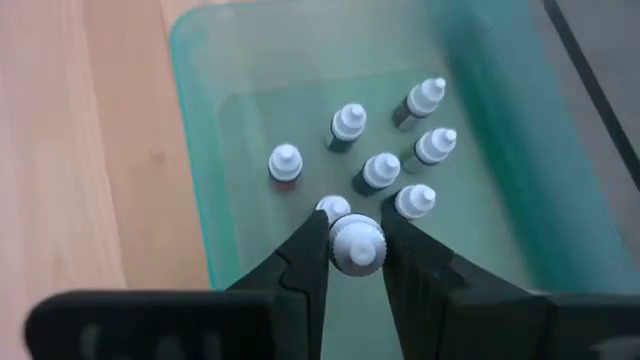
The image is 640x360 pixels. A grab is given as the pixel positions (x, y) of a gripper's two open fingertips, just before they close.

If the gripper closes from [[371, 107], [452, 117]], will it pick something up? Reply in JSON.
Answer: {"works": true}

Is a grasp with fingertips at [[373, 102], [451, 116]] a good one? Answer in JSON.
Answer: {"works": true}

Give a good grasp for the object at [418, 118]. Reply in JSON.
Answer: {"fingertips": [[363, 102], [459, 118]]}

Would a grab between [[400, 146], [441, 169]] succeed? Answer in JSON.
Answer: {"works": true}

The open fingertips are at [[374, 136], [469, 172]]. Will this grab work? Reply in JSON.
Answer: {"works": true}

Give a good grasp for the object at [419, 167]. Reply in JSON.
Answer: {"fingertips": [[393, 137], [451, 174]]}

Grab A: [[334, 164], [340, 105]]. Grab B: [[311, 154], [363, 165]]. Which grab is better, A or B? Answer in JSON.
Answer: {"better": "A", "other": "slips"}

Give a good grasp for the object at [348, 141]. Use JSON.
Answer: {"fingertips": [[315, 130], [369, 139]]}

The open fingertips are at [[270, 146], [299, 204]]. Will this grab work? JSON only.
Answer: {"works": true}

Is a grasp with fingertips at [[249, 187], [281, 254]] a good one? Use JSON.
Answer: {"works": false, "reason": "slips"}

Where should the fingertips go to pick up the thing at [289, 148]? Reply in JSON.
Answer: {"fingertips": [[271, 143], [302, 206]]}

